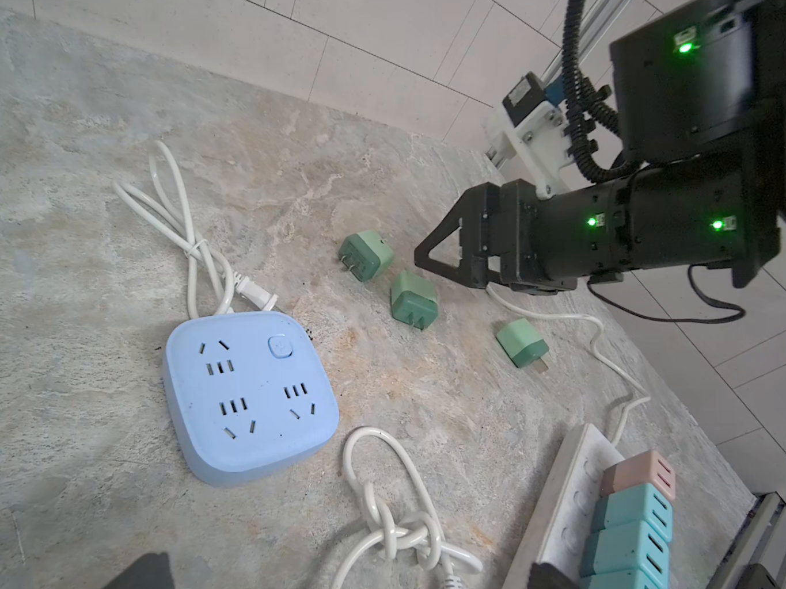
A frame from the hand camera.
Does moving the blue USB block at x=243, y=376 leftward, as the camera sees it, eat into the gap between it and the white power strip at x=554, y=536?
No
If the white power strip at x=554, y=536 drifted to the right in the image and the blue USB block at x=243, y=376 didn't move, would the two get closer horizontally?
No
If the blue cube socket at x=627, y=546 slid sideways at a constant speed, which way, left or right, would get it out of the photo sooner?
Right
